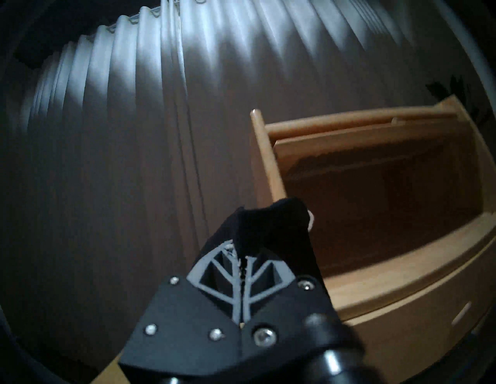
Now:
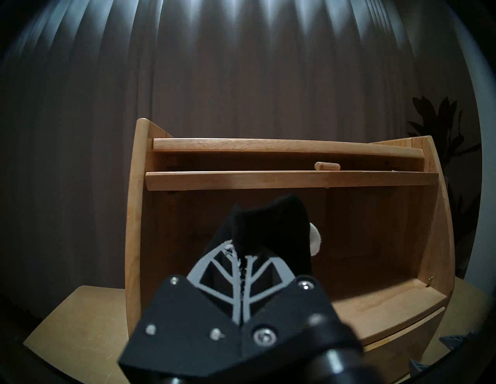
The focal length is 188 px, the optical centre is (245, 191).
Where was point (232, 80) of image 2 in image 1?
[260, 109]
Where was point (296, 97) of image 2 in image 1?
[320, 110]
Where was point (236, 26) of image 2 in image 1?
[253, 63]
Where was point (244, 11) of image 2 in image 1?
[256, 47]
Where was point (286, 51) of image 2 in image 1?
[301, 73]
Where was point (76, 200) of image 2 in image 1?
[133, 240]
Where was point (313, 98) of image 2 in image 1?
[336, 108]
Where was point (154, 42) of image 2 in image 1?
[185, 89]
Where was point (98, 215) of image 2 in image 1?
[156, 251]
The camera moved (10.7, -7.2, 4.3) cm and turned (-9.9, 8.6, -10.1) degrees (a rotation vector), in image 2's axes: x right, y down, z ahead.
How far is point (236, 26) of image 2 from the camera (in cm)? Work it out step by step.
In image 1: (253, 63)
Lens distortion: too large to triangulate
Depth by eye ≈ 100.8 cm
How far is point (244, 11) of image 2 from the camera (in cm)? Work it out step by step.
In image 1: (256, 47)
Lens distortion: too large to triangulate
Depth by eye ≈ 100.7 cm
